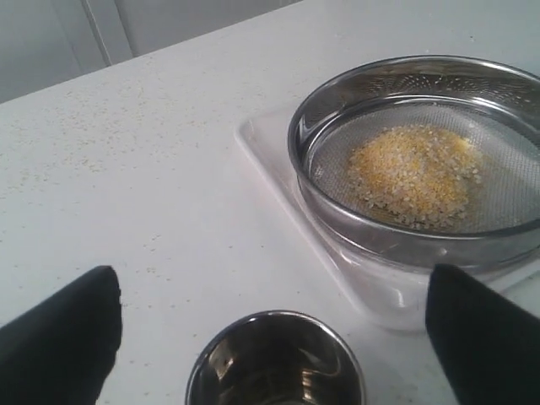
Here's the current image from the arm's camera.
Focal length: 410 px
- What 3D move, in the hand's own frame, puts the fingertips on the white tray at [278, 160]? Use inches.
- 0.3 in right; 1.6 in down; 10.1 in forward
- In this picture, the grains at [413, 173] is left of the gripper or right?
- right
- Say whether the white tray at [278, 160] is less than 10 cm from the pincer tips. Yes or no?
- no
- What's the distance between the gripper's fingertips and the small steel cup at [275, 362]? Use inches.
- 3.7 in
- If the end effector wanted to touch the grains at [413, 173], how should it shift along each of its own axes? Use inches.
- 4.3 in right; 1.3 in down; 7.9 in forward
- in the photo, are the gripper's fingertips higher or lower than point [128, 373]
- higher
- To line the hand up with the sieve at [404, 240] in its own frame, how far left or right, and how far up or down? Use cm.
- 8.0 cm right; 4.8 cm down
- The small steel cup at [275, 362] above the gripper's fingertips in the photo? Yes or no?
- no
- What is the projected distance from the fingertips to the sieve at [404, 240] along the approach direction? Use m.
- 0.122 m
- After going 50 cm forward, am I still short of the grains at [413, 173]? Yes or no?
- no
